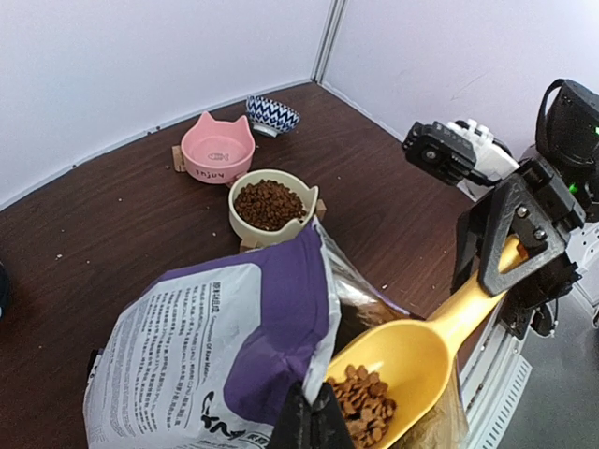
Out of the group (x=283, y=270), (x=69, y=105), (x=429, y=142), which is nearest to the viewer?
(x=283, y=270)

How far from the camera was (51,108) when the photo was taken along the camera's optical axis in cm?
38.8

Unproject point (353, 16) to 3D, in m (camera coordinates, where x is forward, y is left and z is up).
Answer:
(0.689, -0.121, 0.573)

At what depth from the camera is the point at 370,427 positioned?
0.476ft

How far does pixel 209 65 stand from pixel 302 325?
0.651 meters

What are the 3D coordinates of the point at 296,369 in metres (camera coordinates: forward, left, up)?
(0.090, 0.003, -0.041)

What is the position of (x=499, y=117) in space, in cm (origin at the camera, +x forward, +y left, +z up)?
(57.8, -42.6, 25.9)

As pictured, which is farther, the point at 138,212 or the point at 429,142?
the point at 138,212

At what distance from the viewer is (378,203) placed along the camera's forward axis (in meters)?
0.580

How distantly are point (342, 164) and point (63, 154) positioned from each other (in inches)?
22.04

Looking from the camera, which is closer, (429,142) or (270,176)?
(429,142)

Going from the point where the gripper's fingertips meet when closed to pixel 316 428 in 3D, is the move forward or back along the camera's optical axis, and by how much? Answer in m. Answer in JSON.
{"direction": "back", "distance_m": 0.023}

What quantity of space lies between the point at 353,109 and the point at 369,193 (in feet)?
0.995

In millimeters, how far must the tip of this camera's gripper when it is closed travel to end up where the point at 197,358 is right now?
71

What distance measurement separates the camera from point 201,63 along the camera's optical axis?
0.573 m

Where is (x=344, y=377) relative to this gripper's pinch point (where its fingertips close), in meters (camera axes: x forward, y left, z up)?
(0.065, -0.019, -0.025)

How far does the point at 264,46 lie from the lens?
656 mm

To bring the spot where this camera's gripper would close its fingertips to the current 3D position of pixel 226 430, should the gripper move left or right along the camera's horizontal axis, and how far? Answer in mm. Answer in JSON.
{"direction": "left", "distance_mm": 34}

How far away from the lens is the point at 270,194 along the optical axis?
465 millimetres

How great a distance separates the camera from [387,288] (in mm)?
473

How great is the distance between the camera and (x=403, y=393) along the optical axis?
0.524 ft

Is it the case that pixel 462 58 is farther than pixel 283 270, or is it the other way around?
pixel 462 58

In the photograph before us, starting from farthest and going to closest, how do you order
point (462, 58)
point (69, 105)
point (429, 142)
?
point (462, 58) → point (69, 105) → point (429, 142)

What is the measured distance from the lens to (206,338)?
0.477ft

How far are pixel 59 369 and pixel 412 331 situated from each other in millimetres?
409

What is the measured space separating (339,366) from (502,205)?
0.472 feet

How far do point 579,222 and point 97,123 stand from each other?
0.705 m
